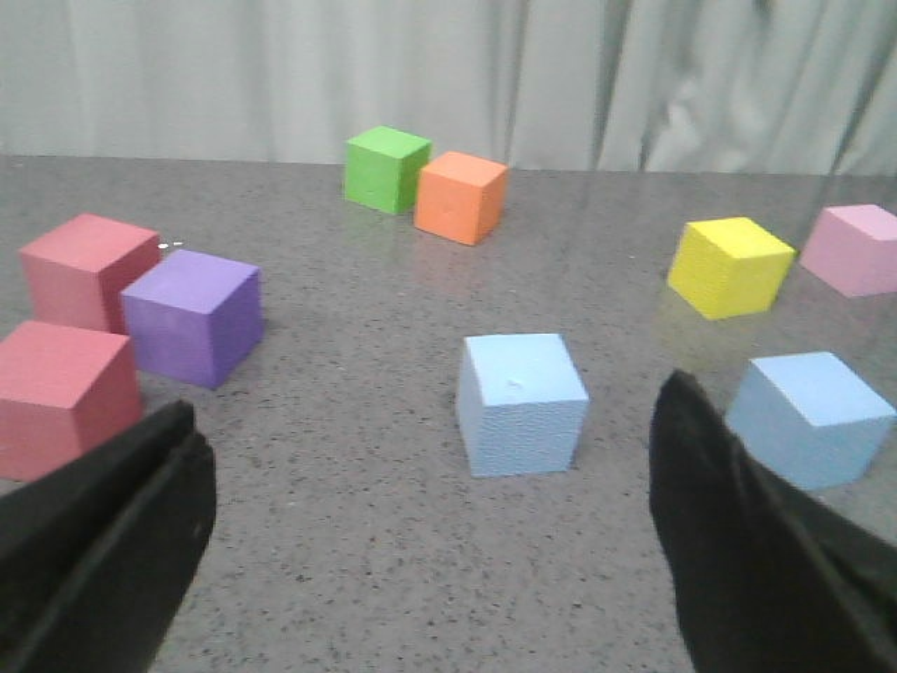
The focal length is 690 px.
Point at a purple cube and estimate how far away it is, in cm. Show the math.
Position in the image: (194, 307)
Edges: (122, 301), (261, 333)
Span in pixels = sqrt((261 - 122)**2 + (333 - 301)**2) = 143 px
Actual span ~ 9.3 cm
Distance from the camera = focal length * actual span / span in pixels = 690 * 9.3 / 143 = 44.9 cm
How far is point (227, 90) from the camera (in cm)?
69.5
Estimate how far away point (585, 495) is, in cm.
39.9
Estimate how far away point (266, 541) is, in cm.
35.5
